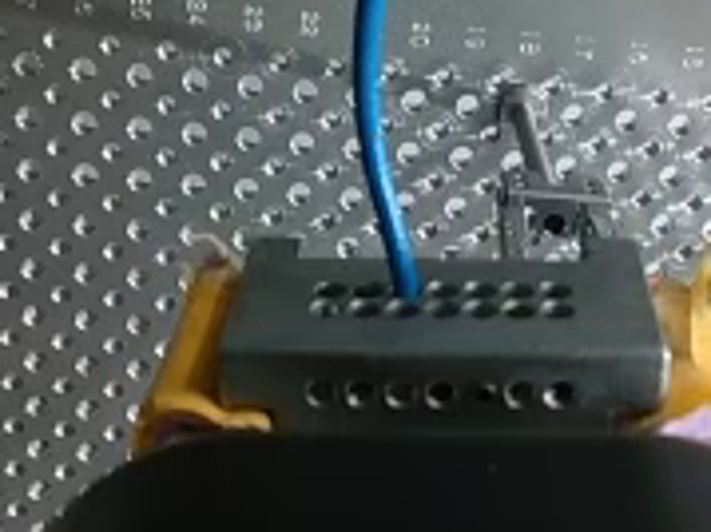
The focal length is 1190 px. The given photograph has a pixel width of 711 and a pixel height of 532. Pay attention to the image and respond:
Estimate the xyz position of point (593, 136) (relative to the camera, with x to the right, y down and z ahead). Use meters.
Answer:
(0.090, -0.049, 0.441)

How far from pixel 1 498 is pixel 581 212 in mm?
304

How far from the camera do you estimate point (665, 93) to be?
1.426 feet

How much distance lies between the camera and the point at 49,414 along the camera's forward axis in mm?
498

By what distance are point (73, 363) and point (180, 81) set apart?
12.7cm

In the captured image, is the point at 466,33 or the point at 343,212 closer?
the point at 466,33

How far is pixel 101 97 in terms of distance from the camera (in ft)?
1.45

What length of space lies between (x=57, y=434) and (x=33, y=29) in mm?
168

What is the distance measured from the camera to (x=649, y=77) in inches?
16.96

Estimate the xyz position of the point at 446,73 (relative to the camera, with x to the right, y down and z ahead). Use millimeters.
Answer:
(34, -71, 436)

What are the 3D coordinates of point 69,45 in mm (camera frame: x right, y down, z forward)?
(-103, -80, 436)

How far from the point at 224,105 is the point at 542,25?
0.12 m

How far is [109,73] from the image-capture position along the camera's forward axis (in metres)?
0.44

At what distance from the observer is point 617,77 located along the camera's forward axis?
1.415 feet

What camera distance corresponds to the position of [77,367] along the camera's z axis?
489 mm

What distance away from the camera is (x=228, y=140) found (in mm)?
448

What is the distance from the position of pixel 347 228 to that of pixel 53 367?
0.13m

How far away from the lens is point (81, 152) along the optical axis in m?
0.45

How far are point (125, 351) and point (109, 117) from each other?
9.7 centimetres
